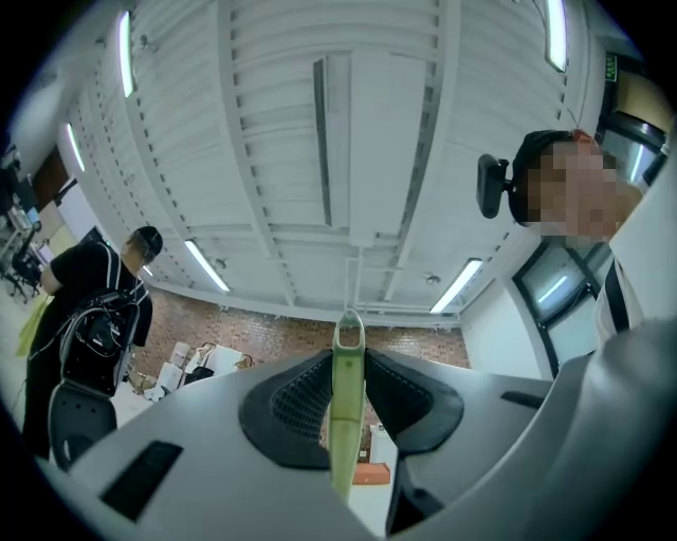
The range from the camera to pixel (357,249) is 85.8 in.
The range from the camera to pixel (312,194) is 64.9 in.
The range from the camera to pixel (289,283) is 113.6 in.
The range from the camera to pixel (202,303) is 119.7 in.
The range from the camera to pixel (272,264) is 90.9 in.
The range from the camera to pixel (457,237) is 72.3 in.
